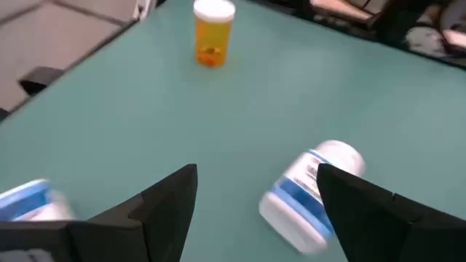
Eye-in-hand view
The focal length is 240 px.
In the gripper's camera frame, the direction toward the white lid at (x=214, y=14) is up.
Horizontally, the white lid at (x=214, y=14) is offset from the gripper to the left.
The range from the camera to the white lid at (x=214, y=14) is 0.248 metres.
